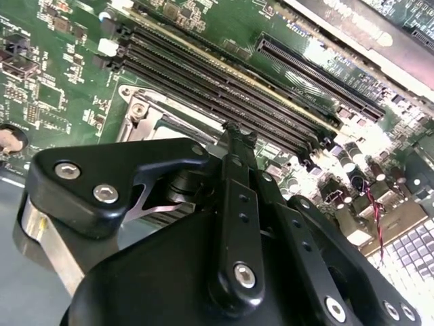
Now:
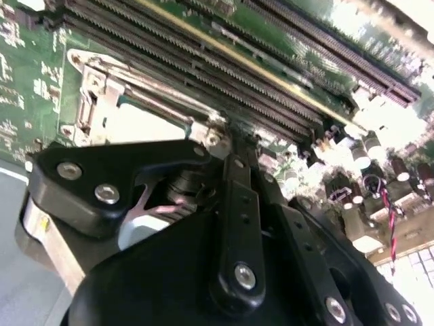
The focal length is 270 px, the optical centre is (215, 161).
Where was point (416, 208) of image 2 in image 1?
[393, 203]
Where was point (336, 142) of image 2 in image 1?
[328, 150]
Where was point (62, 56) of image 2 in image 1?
[113, 90]
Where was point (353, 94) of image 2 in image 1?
[337, 114]
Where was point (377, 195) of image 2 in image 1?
[362, 193]
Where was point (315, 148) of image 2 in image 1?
[312, 156]
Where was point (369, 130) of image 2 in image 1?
[351, 142]
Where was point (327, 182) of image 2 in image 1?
[321, 188]
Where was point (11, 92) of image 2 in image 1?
[62, 120]
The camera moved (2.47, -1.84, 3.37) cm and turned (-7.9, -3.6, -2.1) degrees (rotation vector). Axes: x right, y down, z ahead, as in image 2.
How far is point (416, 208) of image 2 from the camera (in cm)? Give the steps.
In image 1: (393, 203)
Lens distortion: small
With the camera's turn undone = (393, 203) rotated by (7.9, 3.6, 2.1) degrees = (415, 173)
Disparity in y = 173 - 208 = -35 px
Pixels from centre = 173 - 161 = 12 px
Depth = (focal length · move down - pixels from centre · move ahead) / disparity = (270 · (-1.84) - 12 · 3.37) / (-35) = (-496.8 - 40.44) / (-35) = -537.24 / (-35) = 15.3 cm
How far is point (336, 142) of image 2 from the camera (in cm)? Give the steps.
In image 1: (328, 150)
Lens distortion: small
With the camera's turn undone = (328, 150) rotated by (7.9, 3.6, 2.1) degrees = (351, 116)
Disparity in y = 116 - 142 = -26 px
Pixels from centre = 116 - 161 = -45 px
Depth = (focal length · move down - pixels from centre · move ahead) / disparity = (270 · (-1.84) - (-45) · 3.37) / (-26) = (-496.8 - (-151.65)) / (-26) = -345.15 / (-26) = 13.3 cm
